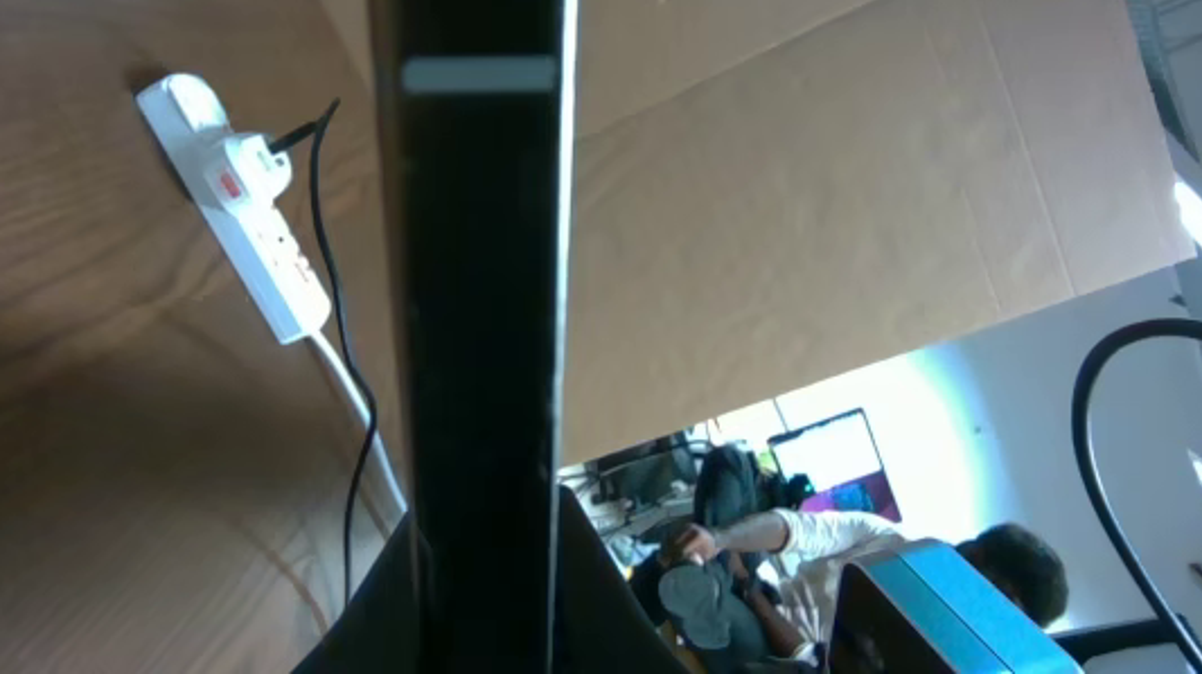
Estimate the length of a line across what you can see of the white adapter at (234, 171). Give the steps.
Physical size ~ 20.6 cm
Endpoints: (177, 75), (324, 320)
Size in pixels = sqrt((324 - 177)**2 + (320 - 75)**2) = 286 px
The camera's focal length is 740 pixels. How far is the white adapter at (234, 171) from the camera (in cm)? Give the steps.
Distance from the camera = focal length * physical size / size in pixels = 740 * 20.6 / 286 = 53.3 cm
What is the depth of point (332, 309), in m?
0.635
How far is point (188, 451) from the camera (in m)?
0.422
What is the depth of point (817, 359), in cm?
92.1
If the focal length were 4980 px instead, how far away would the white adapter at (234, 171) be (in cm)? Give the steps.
Distance from the camera = focal length * physical size / size in pixels = 4980 * 20.6 / 286 = 358.7 cm
